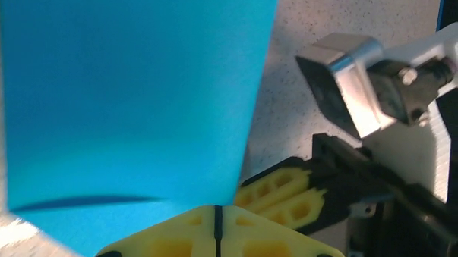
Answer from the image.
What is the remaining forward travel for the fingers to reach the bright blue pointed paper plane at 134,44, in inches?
1.6in
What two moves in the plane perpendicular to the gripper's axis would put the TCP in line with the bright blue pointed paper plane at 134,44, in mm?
Left: 32mm and up: 45mm
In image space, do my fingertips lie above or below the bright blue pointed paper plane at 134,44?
Below
